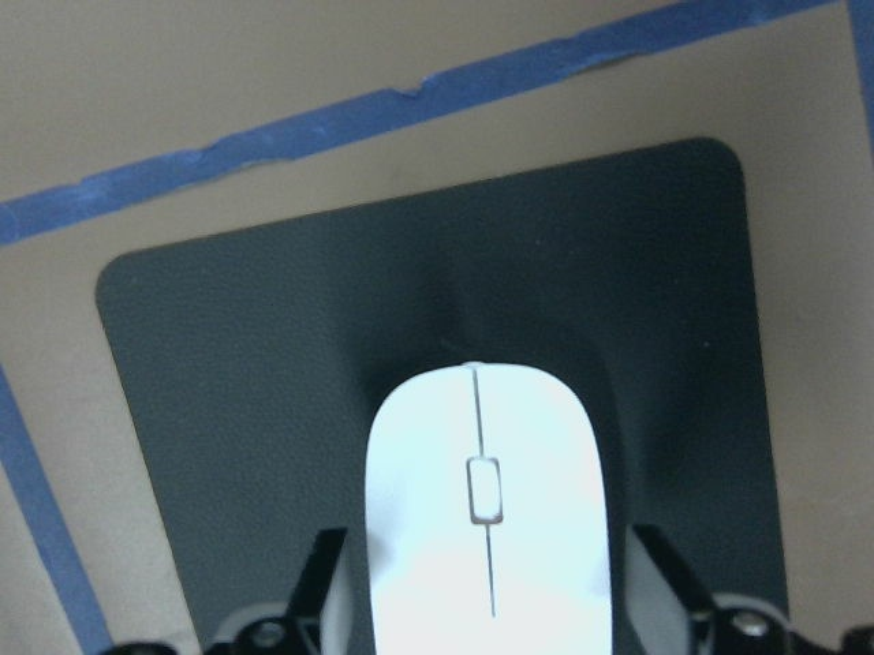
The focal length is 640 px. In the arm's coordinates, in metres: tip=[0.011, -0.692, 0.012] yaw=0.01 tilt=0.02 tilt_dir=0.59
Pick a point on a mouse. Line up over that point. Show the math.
Mouse: at (485, 532)
Where the gripper would land: (486, 555)
Offset right in the image ≈ -0.001 m
Offset up in the image ≈ 0.009 m
Image right, in the arm's axes = (cos(yaw), sin(yaw)) = (cos(0.01), sin(0.01)) = (1.000, 0.010)
Image up, in the arm's axes = (-sin(yaw), cos(yaw)) = (-0.010, 1.000)
Move = offset right × image right + offset up × image up = -0.001 × (1.000, 0.010) + 0.009 × (-0.010, 1.000) = (-0.001, 0.009) m
Goal = tip + move = (0.011, -0.692) + (-0.001, 0.009) = (0.010, -0.683) m
Distance to move = √((-0.001)² + 0.009²) = 0.009 m
Lined up to begin with (within 0.02 m)? 0.009 < 0.02, so yes
